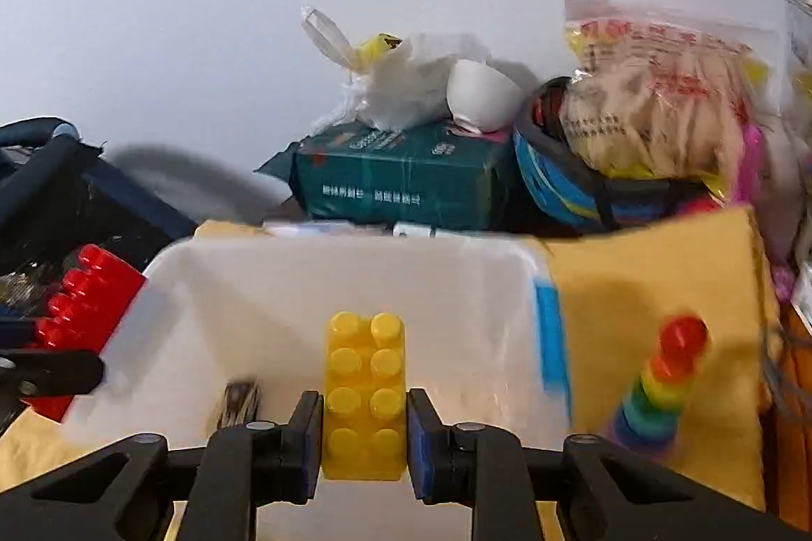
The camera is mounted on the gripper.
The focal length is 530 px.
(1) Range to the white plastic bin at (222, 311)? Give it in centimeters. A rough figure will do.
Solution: 38 cm
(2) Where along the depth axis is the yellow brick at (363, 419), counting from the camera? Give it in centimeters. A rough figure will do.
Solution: 12 cm
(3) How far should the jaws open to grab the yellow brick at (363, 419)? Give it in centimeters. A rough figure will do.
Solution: 2 cm
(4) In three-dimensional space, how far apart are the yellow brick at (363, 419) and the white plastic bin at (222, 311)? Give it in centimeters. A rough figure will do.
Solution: 28 cm
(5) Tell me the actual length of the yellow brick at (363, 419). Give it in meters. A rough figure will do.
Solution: 0.04 m
